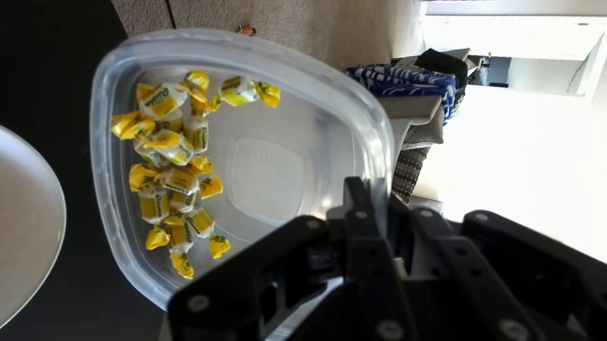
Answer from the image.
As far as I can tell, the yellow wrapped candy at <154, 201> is 19.1cm from the camera.
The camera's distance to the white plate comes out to 25.6cm.
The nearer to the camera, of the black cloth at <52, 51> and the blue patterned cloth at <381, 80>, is the black cloth.
